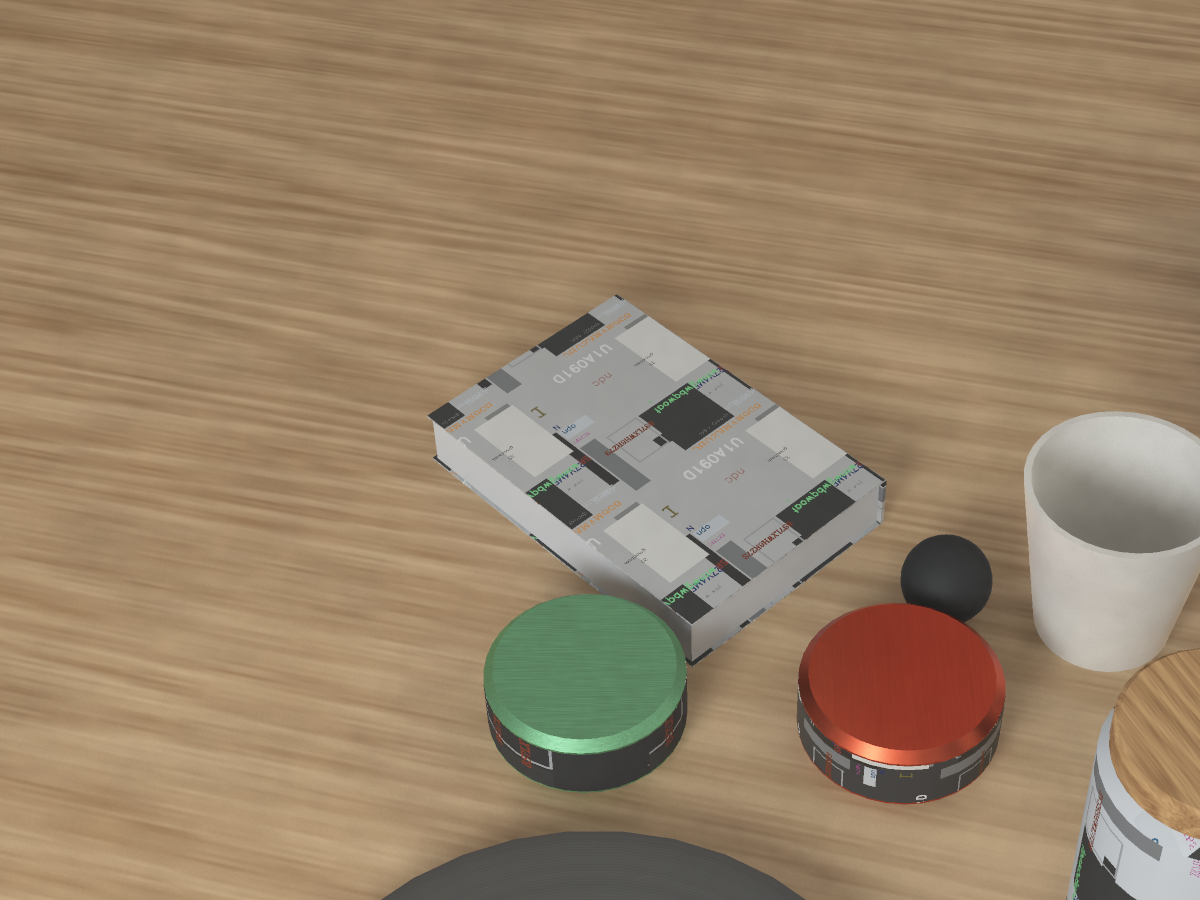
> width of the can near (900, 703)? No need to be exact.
Approx. 8 cm
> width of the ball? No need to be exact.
Approx. 4 cm
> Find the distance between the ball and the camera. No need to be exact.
Approx. 94 cm
